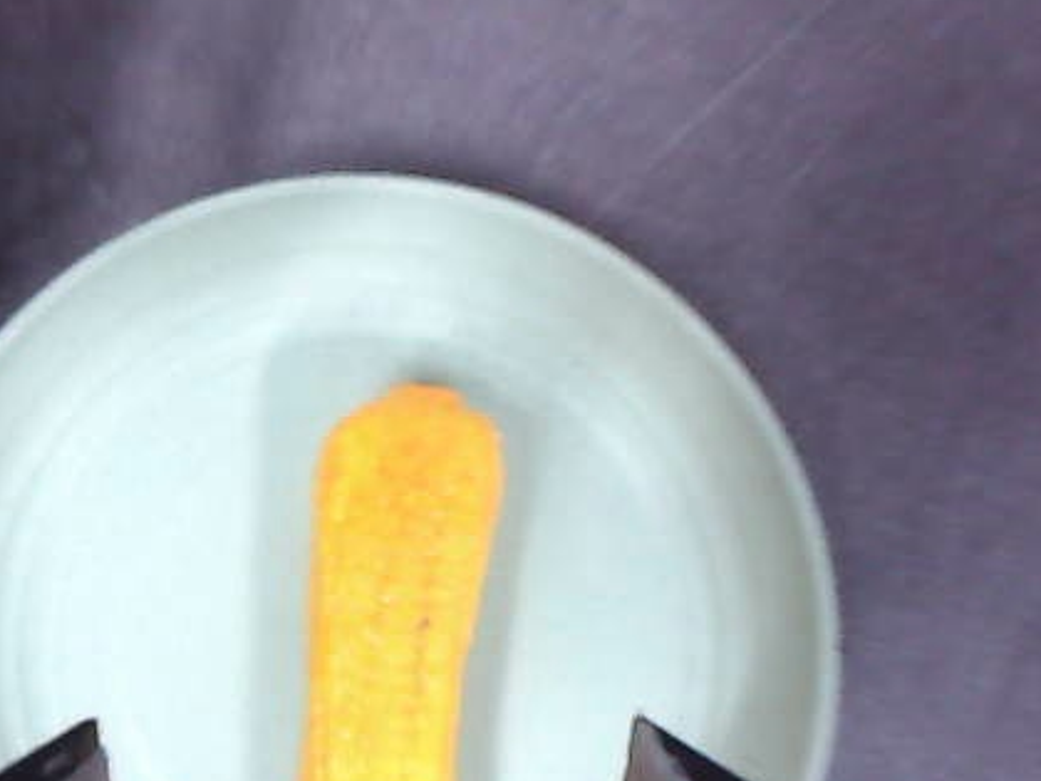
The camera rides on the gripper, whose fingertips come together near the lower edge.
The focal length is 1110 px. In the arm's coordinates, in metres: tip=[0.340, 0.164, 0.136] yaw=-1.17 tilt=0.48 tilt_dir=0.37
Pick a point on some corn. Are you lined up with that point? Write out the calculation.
Corn: at (397, 688)
Going straight down, the gripper lands at: (356, 711)
Offset right in the image: about 0.008 m
Offset up in the image: about 0.005 m
Image right, in the arm's axes = (cos(yaw), sin(yaw)) = (cos(-1.17), sin(-1.17)) = (0.390, -0.921)
Image up, in the arm's axes = (-sin(yaw), cos(yaw)) = (0.921, 0.390)
Move = offset right * image right + offset up * image up = 0.008 * (0.390, -0.921) + 0.005 * (0.921, 0.390) = (0.008, -0.005) m
Goal = tip + move = (0.340, 0.164) + (0.008, -0.005) = (0.348, 0.159) m
Distance to move = sqrt(0.008^2 + (-0.005)^2) = 0.009 m
Lined up (within 0.02 m)? 0.009 < 0.02, so yes
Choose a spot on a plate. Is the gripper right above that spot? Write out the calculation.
Plate: at (55, 539)
Going straight down, the gripper lands at: (356, 711)
Offset right in the image: about -0.069 m
Offset up in the image: about 0.037 m
Image right, in the arm's axes = (cos(yaw), sin(yaw)) = (cos(-1.17), sin(-1.17)) = (0.390, -0.921)
Image up, in the arm's axes = (-sin(yaw), cos(yaw)) = (0.921, 0.390)
Move = offset right * image right + offset up * image up = -0.069 * (0.390, -0.921) + 0.037 * (0.921, 0.390) = (0.007, 0.078) m
Goal = tip + move = (0.340, 0.164) + (0.007, 0.078) = (0.347, 0.242) m
Distance to move = sqrt(0.007^2 + 0.078^2) = 0.078 m
Lined up (within 0.02 m)? 0.078 >= 0.02, so no
